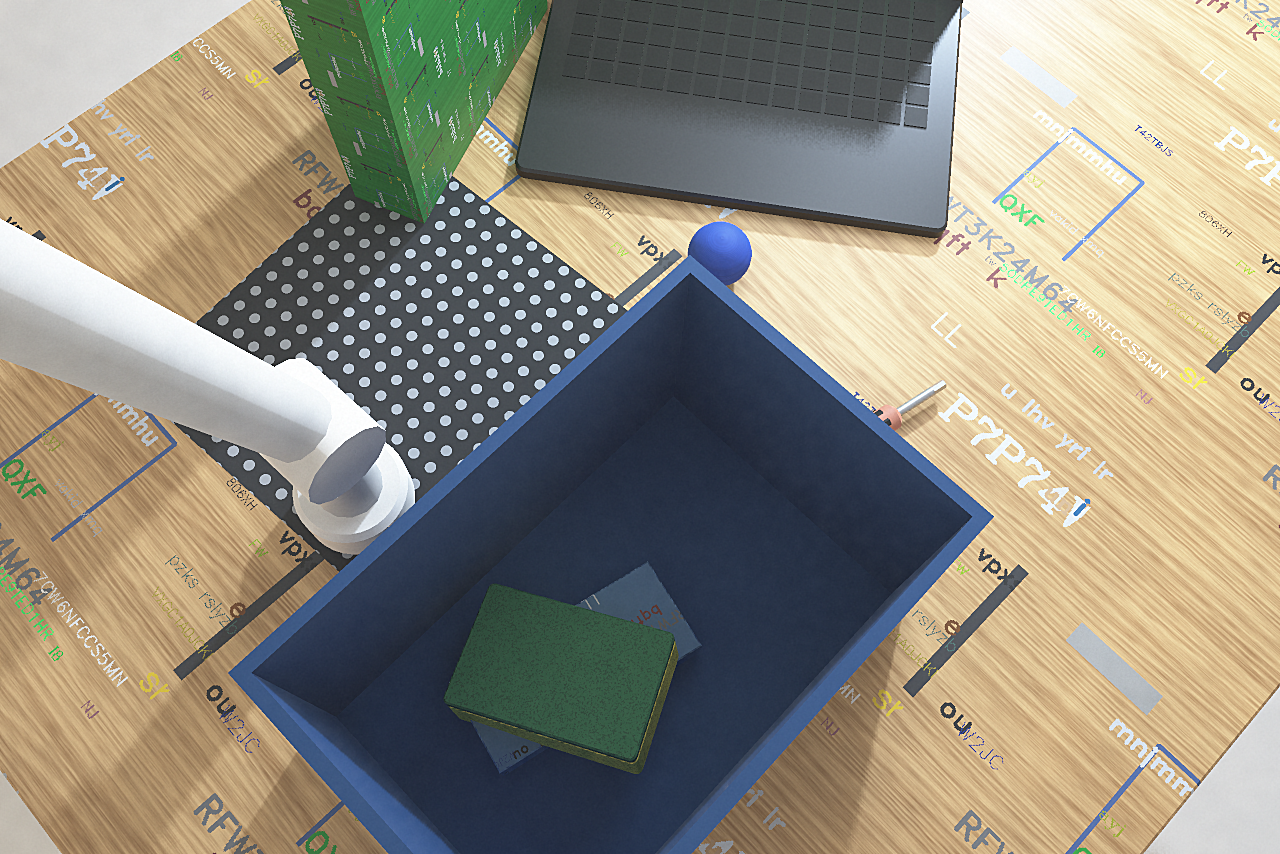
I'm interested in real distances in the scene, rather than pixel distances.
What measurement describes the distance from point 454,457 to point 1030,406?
1.238 ft

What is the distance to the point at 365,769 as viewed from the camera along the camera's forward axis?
578 millimetres

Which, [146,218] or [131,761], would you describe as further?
[146,218]

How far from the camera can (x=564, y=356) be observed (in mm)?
751

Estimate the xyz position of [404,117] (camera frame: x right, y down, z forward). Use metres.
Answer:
(-0.142, -0.187, 0.686)

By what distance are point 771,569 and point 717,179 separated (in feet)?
0.91

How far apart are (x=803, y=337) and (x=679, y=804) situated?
31.0cm

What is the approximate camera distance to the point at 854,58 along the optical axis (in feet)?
2.72

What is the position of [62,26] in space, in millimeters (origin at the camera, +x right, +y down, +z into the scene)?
(-1007, -698, 1981)

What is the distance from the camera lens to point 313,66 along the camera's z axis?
0.66 meters

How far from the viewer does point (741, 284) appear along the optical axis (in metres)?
0.77

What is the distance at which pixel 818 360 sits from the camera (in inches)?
29.73

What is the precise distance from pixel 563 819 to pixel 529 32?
0.55 m

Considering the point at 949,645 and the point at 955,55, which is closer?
the point at 949,645

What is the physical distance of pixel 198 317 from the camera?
0.76 meters

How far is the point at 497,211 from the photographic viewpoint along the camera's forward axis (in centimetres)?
78.9
